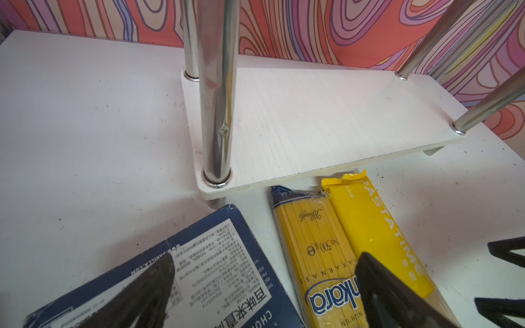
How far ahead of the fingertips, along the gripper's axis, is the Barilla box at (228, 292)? 1.6 centimetres.
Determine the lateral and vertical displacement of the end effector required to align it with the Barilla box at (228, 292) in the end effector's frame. Left 2.5 centimetres, down 5.1 centimetres.
